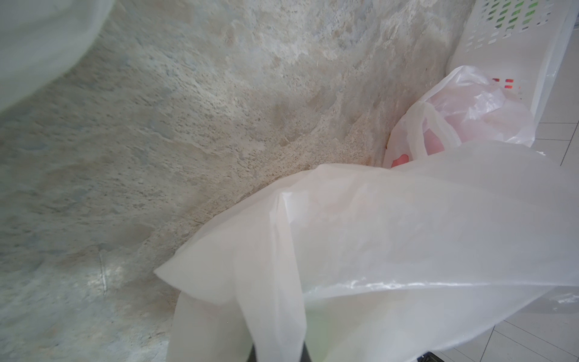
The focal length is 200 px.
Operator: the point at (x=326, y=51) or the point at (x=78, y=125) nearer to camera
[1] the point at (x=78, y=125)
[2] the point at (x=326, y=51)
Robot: [1]
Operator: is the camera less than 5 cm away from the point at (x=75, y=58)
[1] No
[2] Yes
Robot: [1]
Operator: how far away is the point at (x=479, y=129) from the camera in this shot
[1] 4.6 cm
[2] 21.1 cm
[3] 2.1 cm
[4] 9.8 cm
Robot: [2]
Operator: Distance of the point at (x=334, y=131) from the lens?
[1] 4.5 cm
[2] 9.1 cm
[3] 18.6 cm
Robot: [3]
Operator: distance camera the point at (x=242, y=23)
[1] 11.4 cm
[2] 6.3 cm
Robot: [1]
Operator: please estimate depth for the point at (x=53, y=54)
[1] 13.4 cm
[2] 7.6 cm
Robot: [2]
